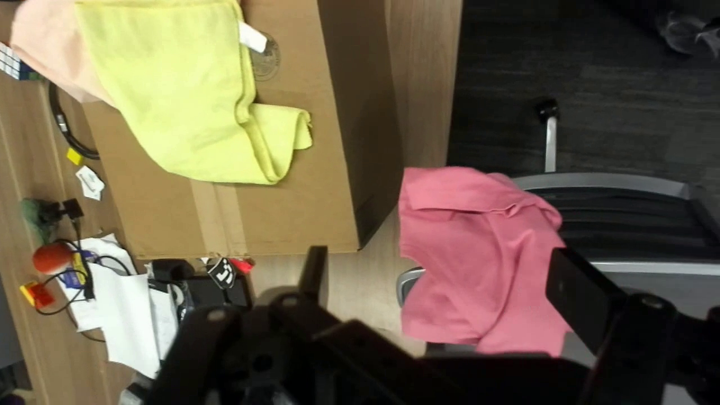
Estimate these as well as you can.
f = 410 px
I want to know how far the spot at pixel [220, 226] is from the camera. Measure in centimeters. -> About 53.3 cm from the camera.
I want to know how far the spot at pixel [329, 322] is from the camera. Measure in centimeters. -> About 10.5 cm from the camera.
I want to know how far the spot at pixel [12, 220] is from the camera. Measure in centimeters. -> About 110.4 cm from the camera.
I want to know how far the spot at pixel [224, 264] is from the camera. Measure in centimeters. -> About 89.6 cm from the camera.
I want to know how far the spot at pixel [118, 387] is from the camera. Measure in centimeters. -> About 118.4 cm from the camera.
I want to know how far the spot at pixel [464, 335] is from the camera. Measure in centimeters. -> About 36.5 cm from the camera.
